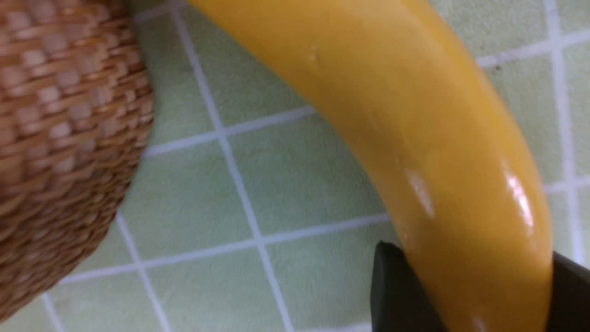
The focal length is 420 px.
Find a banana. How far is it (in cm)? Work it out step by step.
Location: (415, 138)
Opposite edges: (363, 168), (482, 73)
Size in the image = sqrt((482 - 363)**2 + (168 - 73)**2) = 152 px
Real size ~ 3.1 cm
Distance from the camera = focal length * real size / size in the image = 420 * 3.1 / 152 = 8.6 cm
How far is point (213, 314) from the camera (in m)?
0.148
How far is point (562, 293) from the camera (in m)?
0.091
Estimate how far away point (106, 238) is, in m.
0.147
